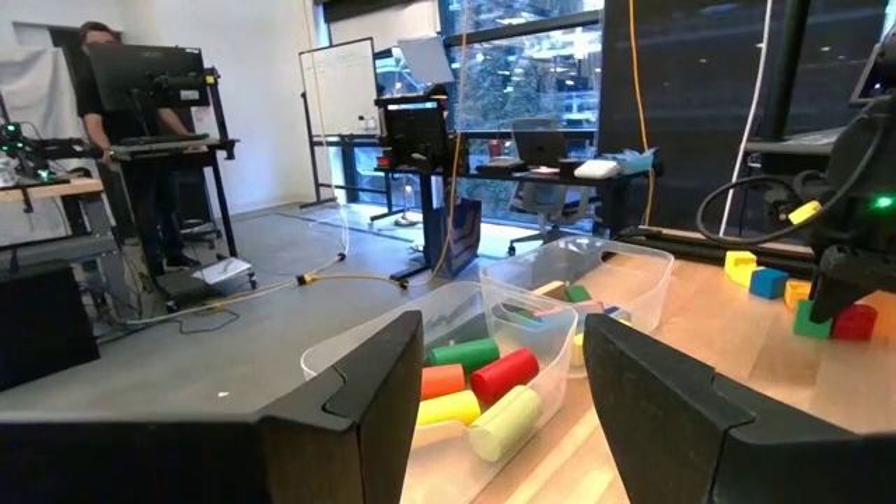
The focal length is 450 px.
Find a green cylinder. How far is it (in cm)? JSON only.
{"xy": [473, 354], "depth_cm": 41.0}
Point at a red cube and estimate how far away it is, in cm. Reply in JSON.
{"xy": [854, 324], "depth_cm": 46.5}
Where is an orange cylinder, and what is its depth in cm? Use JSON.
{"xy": [443, 377], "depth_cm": 37.9}
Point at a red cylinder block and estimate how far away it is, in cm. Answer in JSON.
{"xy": [511, 371], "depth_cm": 38.7}
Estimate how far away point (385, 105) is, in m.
2.558
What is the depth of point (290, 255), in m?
3.662
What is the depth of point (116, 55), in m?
2.231
